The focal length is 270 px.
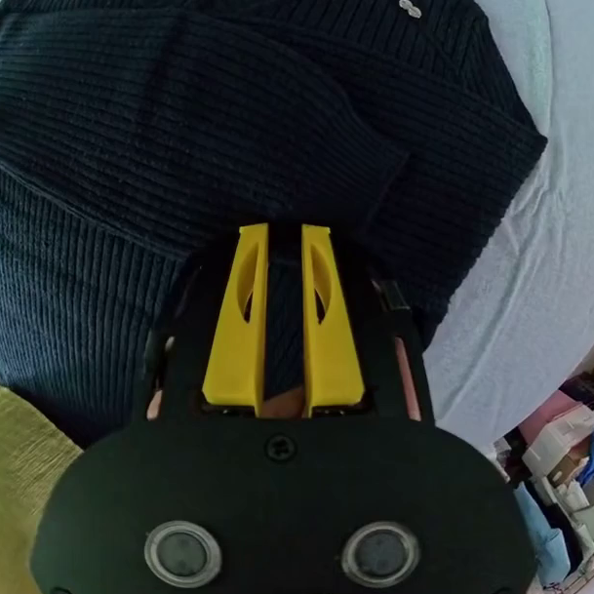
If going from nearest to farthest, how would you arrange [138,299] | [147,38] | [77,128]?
[147,38], [77,128], [138,299]

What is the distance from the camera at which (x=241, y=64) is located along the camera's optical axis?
0.436 ft

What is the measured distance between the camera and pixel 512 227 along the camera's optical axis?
0.692 ft

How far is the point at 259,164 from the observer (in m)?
0.166

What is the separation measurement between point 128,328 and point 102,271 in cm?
5.9

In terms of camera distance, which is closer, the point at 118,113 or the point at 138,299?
the point at 118,113

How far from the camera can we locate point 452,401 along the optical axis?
303mm

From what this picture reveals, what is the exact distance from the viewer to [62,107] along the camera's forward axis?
0.134 metres

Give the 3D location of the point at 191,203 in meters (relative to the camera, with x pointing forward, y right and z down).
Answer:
(0.176, -0.076, -0.065)

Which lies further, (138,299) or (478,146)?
(138,299)

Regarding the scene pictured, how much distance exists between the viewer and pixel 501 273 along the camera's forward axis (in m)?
0.231

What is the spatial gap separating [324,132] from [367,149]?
0.107 ft

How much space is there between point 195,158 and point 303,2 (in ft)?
0.498

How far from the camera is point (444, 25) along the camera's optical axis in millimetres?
127

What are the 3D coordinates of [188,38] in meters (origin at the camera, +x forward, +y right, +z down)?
(0.121, -0.076, -0.175)

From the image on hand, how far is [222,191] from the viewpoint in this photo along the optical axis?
0.175 m

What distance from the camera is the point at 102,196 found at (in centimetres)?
17.0

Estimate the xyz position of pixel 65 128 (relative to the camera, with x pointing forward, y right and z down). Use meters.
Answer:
(0.143, -0.194, -0.128)

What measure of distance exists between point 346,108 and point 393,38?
0.082 m

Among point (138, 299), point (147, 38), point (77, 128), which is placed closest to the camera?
point (147, 38)

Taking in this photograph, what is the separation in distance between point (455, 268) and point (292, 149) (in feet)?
0.521

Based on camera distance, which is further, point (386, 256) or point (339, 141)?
point (386, 256)

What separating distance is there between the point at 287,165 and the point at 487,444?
51.4 centimetres
